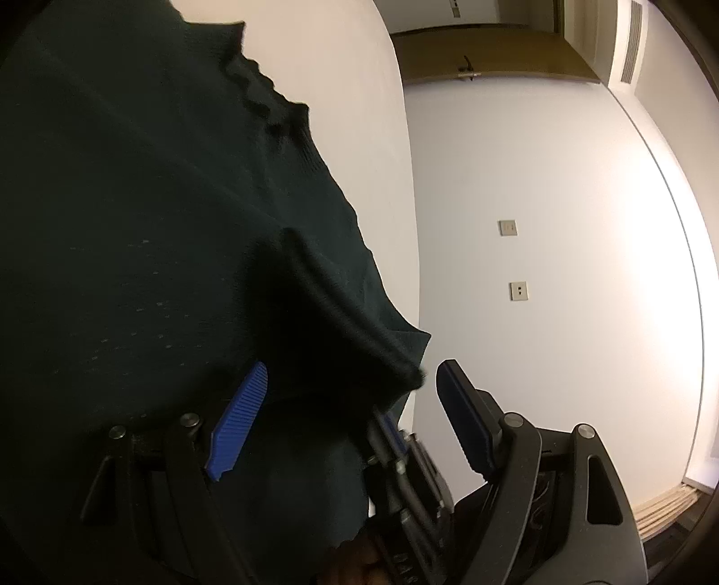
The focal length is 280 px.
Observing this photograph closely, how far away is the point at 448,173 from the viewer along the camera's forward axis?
1.683 meters

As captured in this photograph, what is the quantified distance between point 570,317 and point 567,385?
0.433 m

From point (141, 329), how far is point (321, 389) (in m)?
0.123

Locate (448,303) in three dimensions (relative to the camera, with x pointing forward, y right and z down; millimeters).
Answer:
(1640, 584, 57)

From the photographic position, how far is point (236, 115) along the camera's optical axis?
6.58 inches

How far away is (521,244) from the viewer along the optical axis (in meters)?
1.483

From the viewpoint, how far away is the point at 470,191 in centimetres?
162.2

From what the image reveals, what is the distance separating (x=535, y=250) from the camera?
1441 millimetres

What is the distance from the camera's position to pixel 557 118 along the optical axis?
1.358 metres

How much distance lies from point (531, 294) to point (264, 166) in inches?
67.09

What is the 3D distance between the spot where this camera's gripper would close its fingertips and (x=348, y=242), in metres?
0.238

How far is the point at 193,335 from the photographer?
0.133 metres

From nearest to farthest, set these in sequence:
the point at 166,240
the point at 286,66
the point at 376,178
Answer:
1. the point at 166,240
2. the point at 286,66
3. the point at 376,178

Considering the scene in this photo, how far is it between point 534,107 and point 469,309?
1.723 meters

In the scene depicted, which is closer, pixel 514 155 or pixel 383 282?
pixel 383 282

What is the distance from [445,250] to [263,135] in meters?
1.610

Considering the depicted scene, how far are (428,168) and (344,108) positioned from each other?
1.594 metres

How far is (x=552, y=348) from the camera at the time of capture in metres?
1.361

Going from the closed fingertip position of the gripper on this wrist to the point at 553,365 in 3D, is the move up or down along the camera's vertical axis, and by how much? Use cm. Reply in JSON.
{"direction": "down", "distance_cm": 40.5}

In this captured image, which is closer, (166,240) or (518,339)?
(166,240)

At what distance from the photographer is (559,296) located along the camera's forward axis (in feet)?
4.491

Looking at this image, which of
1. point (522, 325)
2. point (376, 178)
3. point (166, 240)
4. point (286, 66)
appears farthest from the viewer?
point (522, 325)

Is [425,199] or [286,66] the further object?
[425,199]

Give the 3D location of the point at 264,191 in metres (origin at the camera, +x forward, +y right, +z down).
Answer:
(0.201, -0.071, -0.082)

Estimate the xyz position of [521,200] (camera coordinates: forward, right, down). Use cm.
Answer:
(148.6, 109.4, -61.4)

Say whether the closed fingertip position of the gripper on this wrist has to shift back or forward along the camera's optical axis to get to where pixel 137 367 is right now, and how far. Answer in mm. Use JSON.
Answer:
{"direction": "back", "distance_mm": 29}

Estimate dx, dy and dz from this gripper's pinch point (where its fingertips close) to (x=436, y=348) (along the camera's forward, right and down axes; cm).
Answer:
(151.9, 51.4, 29.7)
